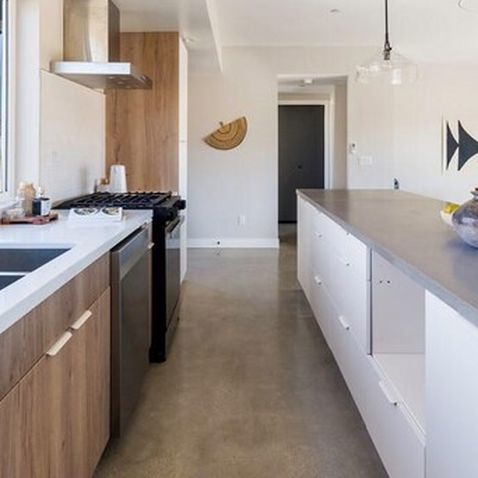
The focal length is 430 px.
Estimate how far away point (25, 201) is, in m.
2.26
